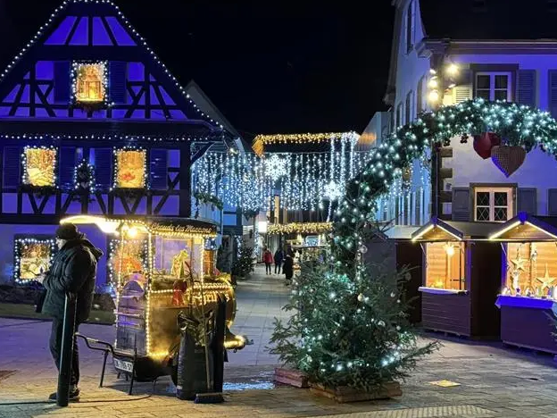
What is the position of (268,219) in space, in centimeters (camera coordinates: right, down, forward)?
(-82, 81, 6385)

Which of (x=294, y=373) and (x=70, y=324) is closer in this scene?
(x=70, y=324)

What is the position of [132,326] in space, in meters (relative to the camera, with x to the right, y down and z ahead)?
(-1.83, 1.48, 10.12)

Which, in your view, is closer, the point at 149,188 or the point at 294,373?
the point at 294,373

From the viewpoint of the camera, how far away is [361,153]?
36.1 meters

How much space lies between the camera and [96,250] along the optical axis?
9.42 meters

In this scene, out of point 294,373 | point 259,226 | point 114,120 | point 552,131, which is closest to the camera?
point 294,373

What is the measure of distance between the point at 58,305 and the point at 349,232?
3.82 m

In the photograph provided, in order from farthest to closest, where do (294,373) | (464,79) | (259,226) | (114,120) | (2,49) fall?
1. (259,226)
2. (2,49)
3. (114,120)
4. (464,79)
5. (294,373)

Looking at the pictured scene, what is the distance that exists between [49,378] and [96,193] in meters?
16.0

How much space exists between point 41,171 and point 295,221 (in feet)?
139

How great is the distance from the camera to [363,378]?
31.3 ft

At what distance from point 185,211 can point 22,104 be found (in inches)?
251

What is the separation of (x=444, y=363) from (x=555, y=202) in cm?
1035

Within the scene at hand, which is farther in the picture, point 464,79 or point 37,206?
point 37,206

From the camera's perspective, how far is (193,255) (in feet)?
37.8

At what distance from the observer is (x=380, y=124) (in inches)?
1315

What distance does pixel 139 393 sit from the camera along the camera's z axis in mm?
9633

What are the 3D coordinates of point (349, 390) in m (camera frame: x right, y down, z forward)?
(0.83, 2.11, 9.42)

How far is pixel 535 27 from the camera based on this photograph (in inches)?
884

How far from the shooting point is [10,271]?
86.0ft

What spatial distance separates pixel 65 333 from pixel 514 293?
32.2 ft

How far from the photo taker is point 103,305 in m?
23.0
